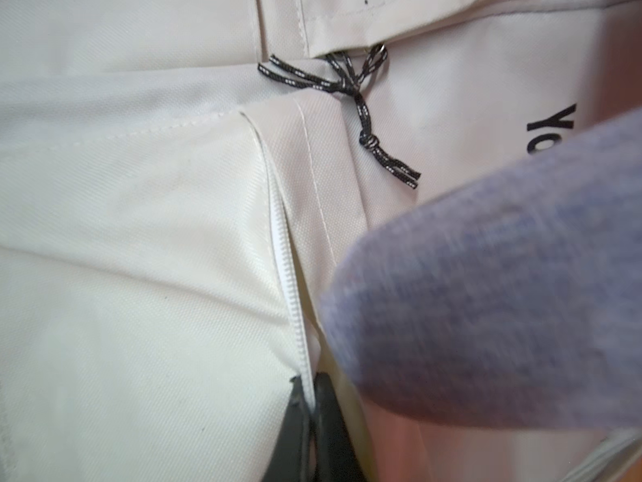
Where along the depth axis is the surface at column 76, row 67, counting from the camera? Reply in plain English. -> Its depth is about 9.5 centimetres.
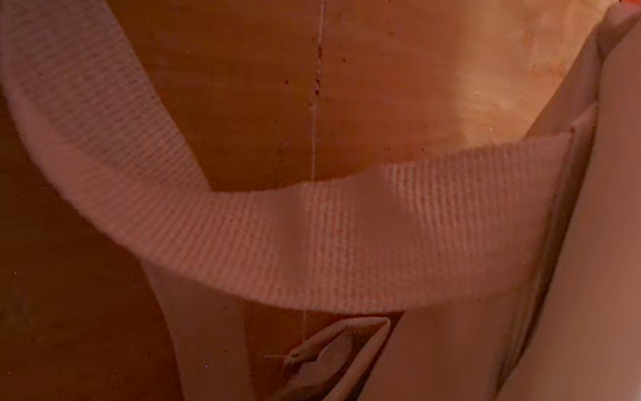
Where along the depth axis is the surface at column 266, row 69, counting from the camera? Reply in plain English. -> Its depth is about 18.0 centimetres.
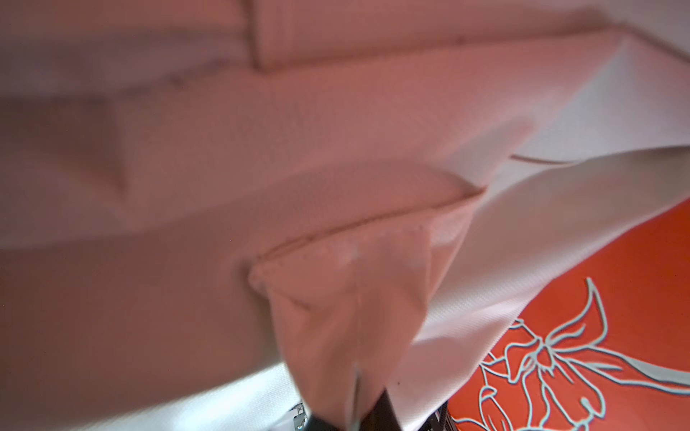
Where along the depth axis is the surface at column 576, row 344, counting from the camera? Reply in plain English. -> Its depth is about 46.3 centimetres.
